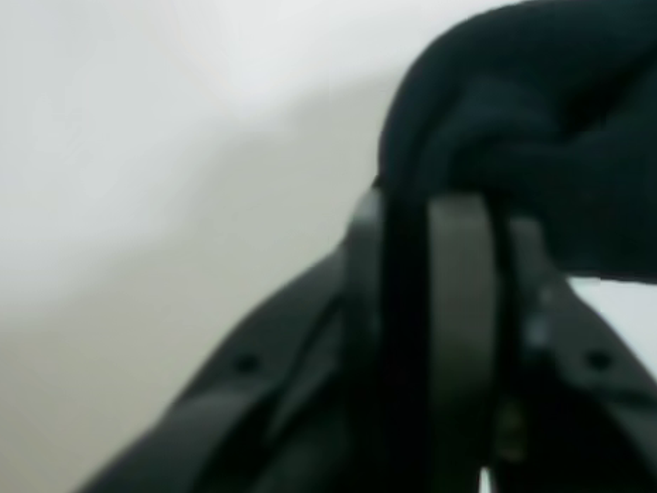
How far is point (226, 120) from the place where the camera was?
222 millimetres

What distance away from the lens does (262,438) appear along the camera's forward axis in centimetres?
8.1

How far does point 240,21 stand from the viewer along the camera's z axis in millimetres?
223

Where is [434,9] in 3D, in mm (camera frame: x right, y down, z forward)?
(27, -59, 192)

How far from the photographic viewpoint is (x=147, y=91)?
0.24 meters

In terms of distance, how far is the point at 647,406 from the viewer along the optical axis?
0.07 metres

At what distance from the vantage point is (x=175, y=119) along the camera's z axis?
232 mm

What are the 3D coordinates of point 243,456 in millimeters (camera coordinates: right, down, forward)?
(-8, 21, 78)

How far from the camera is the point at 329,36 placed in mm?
208

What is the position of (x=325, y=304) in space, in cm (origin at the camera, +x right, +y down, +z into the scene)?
(0.0, 0.8, 9.9)

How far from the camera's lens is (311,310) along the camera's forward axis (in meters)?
0.10

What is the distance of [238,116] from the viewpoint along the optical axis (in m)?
0.22
